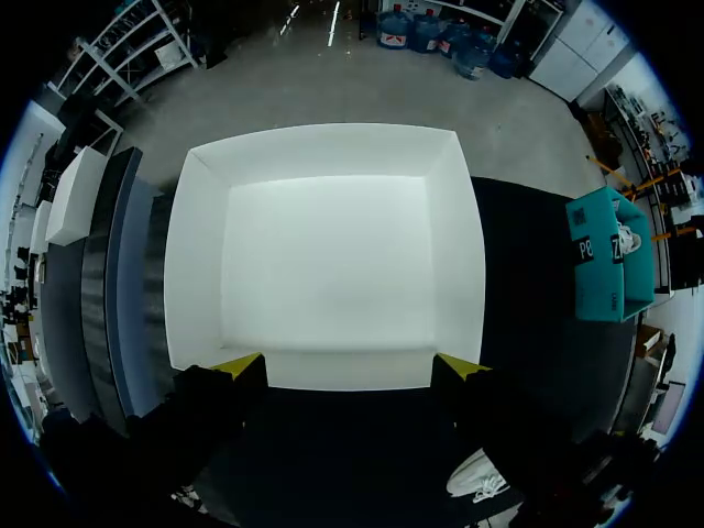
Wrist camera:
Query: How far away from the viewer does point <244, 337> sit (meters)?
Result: 0.358 m
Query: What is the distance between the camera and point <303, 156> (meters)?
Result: 0.314 m
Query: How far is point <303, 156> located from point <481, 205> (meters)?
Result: 0.330 m
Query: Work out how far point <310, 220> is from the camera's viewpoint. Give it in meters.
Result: 0.374 m
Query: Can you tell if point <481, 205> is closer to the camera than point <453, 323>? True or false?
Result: false
